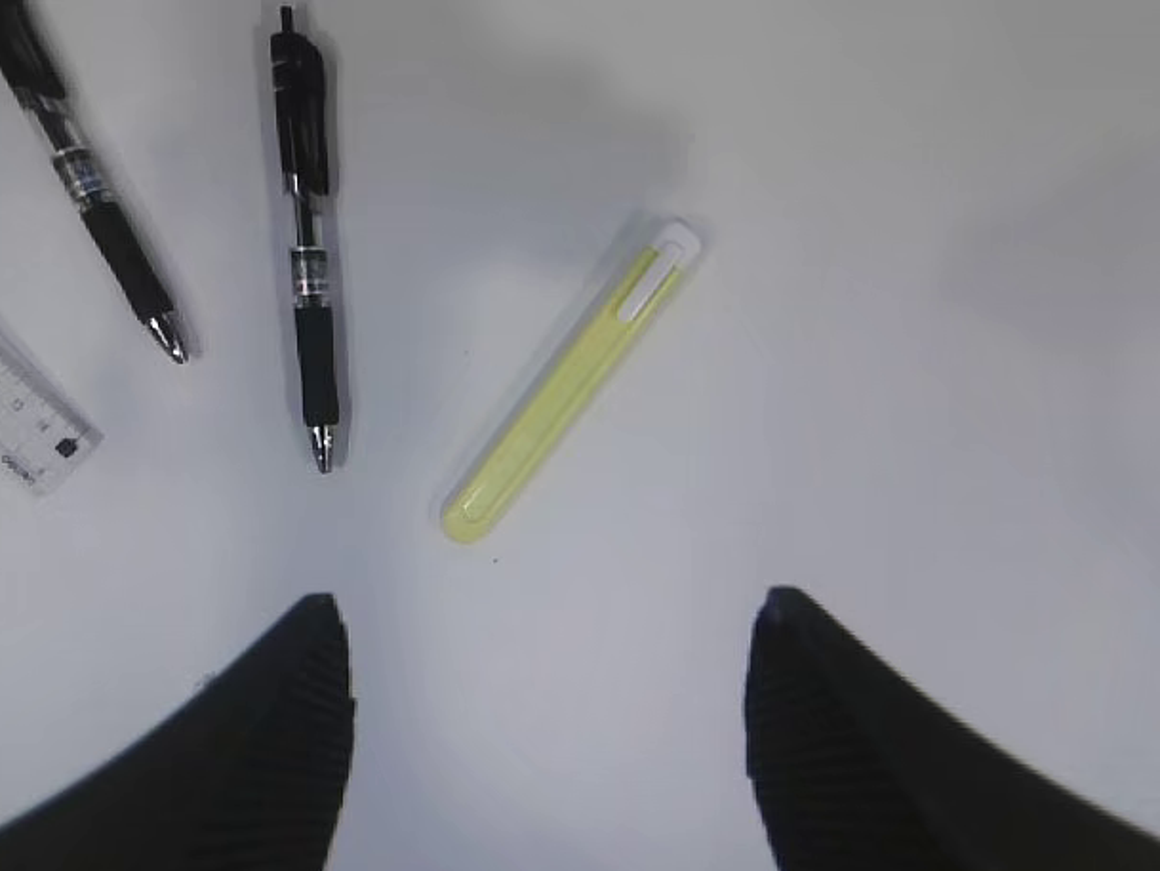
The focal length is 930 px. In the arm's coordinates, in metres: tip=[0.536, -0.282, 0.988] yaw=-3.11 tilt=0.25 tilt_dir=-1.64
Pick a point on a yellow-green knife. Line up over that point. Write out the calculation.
Yellow-green knife: at (570, 382)
Spot straight below the gripper: (518, 395)
Gap right in the image ≈ 0.017 m
Gap up in the image ≈ 0.005 m
Image right, in the arm's axes = (cos(yaw), sin(yaw)) = (cos(-3.11), sin(-3.11)) = (-1.000, -0.032)
Image up, in the arm's axes = (-sin(yaw), cos(yaw)) = (0.032, -1.000)
Move = gap right * image right + gap up * image up = 0.017 * (-1.000, -0.032) + 0.005 * (0.032, -1.000) = (-0.017, -0.006) m
Target = tip + move = (0.536, -0.282) + (-0.017, -0.006) = (0.519, -0.288) m
Length of the move = sqrt((-0.017)^2 + (-0.006)^2) = 0.018 m
Lined up before moving (within 0.02 m)? 0.018 < 0.02, so yes
